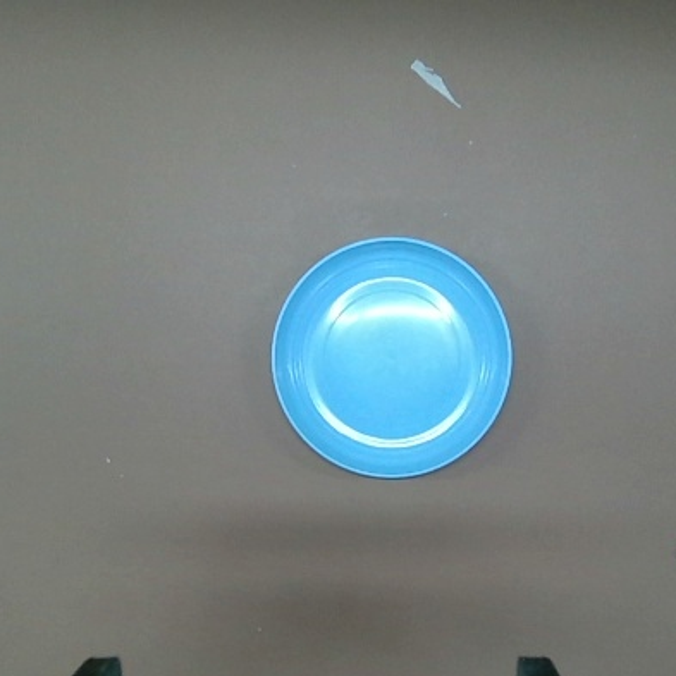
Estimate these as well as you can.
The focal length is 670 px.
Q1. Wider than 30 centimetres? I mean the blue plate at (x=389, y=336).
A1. nope

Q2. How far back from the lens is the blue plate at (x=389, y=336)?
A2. about 22.1 inches

